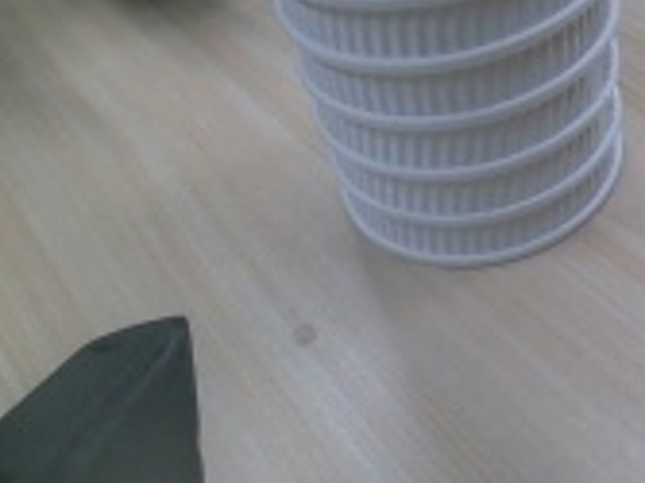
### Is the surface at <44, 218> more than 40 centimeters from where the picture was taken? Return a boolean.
False

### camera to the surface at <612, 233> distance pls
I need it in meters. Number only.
0.205

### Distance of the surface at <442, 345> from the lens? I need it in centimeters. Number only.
19.7

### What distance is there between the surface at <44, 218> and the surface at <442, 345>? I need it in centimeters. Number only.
14.0

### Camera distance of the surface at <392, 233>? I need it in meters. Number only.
0.213

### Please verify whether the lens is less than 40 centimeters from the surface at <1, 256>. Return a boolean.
True

